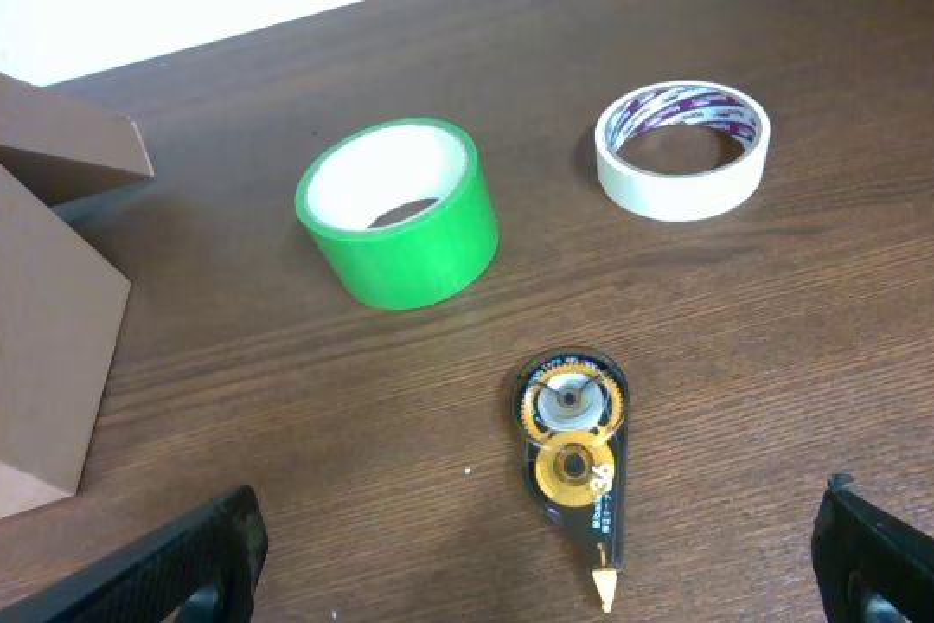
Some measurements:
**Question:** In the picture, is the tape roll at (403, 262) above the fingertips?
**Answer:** Yes.

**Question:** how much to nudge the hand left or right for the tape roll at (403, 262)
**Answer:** Left by 2.5 in.

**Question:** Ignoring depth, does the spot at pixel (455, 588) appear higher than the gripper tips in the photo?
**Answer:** No.

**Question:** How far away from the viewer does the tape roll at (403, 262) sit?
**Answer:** About 10.0 in.

